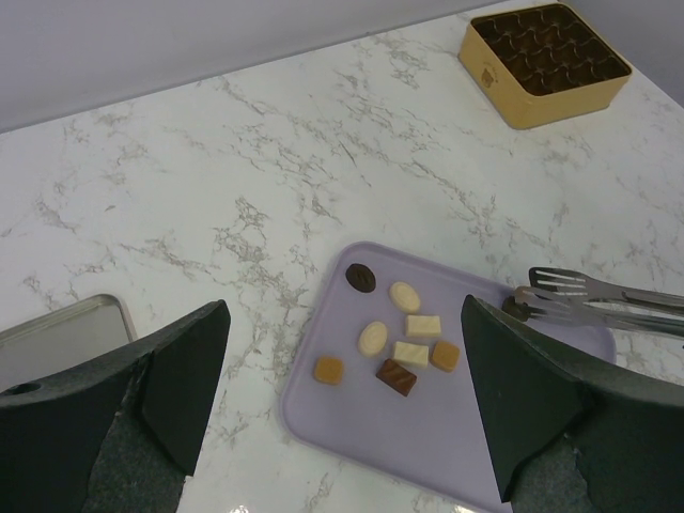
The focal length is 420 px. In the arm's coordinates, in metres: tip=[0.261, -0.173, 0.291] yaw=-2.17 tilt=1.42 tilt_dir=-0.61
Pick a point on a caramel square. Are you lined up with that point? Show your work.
Caramel square: pixel (328, 373)
Where the gripper would land if lowered straight down: (331, 430)
Offset right in the picture ≈ -0.004 m
Offset up in the picture ≈ 0.050 m
Picture right, in the arm's axes = (cos(yaw), sin(yaw)) = (cos(-2.17), sin(-2.17)) = (-0.564, -0.826)
Picture up, in the arm's axes = (-sin(yaw), cos(yaw)) = (0.826, -0.564)
Move = offset right × picture right + offset up × picture up = -0.004 × (-0.564, -0.826) + 0.050 × (0.826, -0.564) = (0.044, -0.025) m
Goal = tip + move = (0.261, -0.173) + (0.044, -0.025) = (0.305, -0.198) m
Length of the move = √(0.044² + (-0.025)²) = 0.051 m
Lined up (within 0.02 m)? 0.051 ≥ 0.02, so no
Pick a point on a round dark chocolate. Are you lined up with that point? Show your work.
Round dark chocolate: pixel (359, 277)
Where the gripper would land if lowered straight down: (331, 430)
Offset right in the picture ≈ 0.027 m
Offset up in the picture ≈ 0.153 m
Picture right, in the arm's axes = (cos(yaw), sin(yaw)) = (cos(-2.17), sin(-2.17)) = (-0.564, -0.826)
Picture up, in the arm's axes = (-sin(yaw), cos(yaw)) = (0.826, -0.564)
Move = offset right × picture right + offset up × picture up = 0.027 × (-0.564, -0.826) + 0.153 × (0.826, -0.564) = (0.111, -0.109) m
Goal = tip + move = (0.261, -0.173) + (0.111, -0.109) = (0.372, -0.282) m
Length of the move = √(0.111² + (-0.109)²) = 0.156 m
Lined up (within 0.02 m)? 0.156 ≥ 0.02, so no
